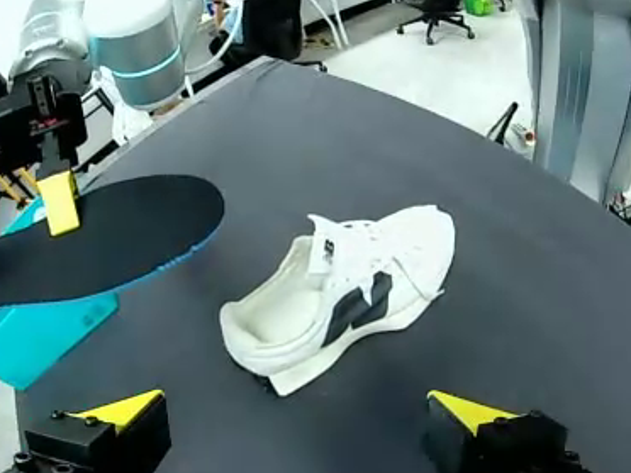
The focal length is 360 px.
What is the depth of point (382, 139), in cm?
58.6
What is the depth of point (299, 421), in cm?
35.8
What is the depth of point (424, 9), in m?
2.201
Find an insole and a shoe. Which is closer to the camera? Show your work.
Insole: pixel (143, 224), depth ≈ 22.0 cm
Shoe: pixel (351, 280), depth ≈ 33.6 cm
Depths: 22.0 < 33.6
Answer: insole
